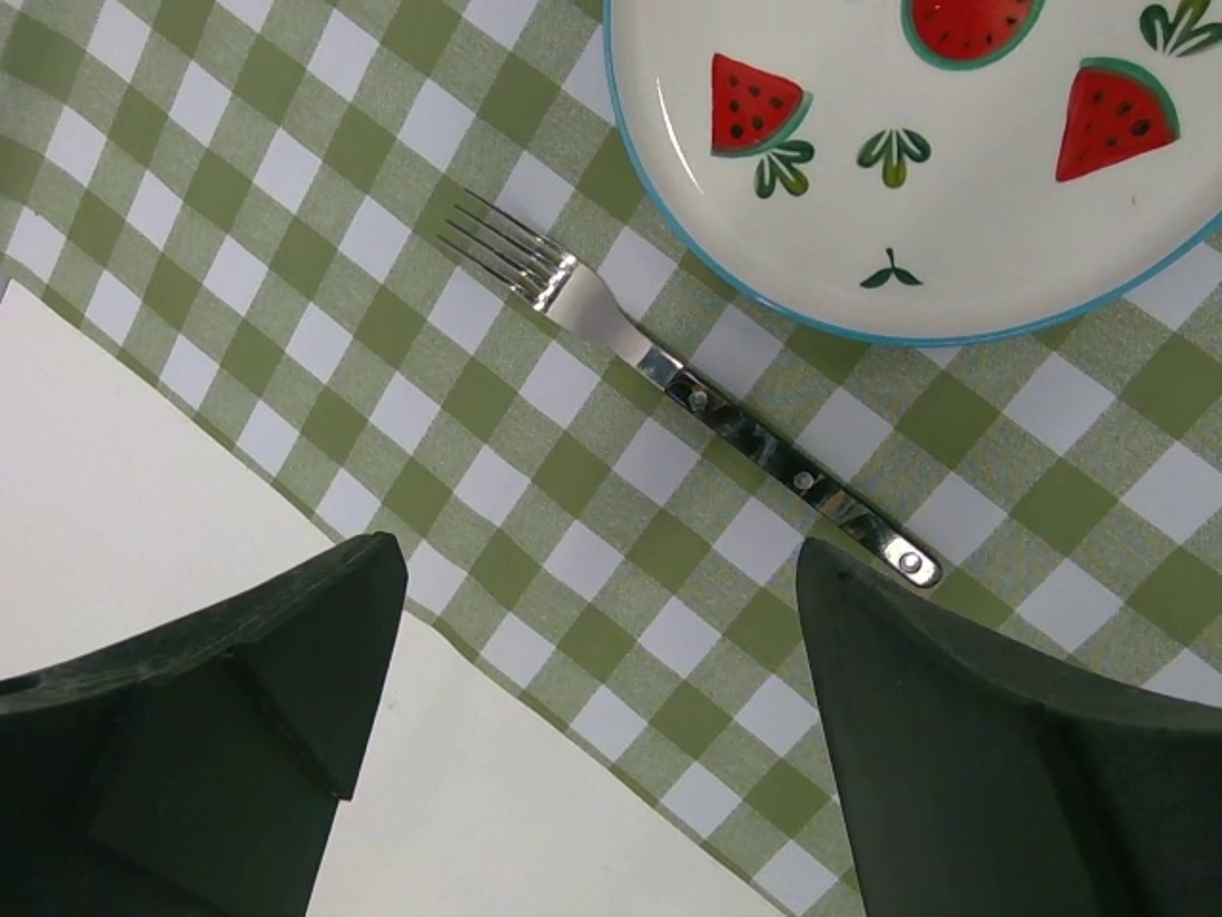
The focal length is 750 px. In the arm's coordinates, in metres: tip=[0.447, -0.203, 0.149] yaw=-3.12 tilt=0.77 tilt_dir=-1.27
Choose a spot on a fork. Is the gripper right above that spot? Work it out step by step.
Fork: pixel (669, 375)
Going straight down, the gripper lands at: (704, 455)
Gap right in the image ≈ -0.012 m
Gap up in the image ≈ 0.029 m
Image right, in the arm's axes = (cos(yaw), sin(yaw)) = (cos(-3.12), sin(-3.12)) = (-1.000, -0.022)
Image up, in the arm's axes = (-sin(yaw), cos(yaw)) = (0.022, -1.000)
Move = gap right · image right + gap up · image up = -0.012 · (-1.000, -0.022) + 0.029 · (0.022, -1.000) = (0.013, -0.029) m
Target = tip + move = (0.447, -0.203) + (0.013, -0.029) = (0.460, -0.232) m
Distance to move = √(0.013² + (-0.029)²) = 0.032 m
Lined up (within 0.02 m)? 0.032 ≥ 0.02, so no
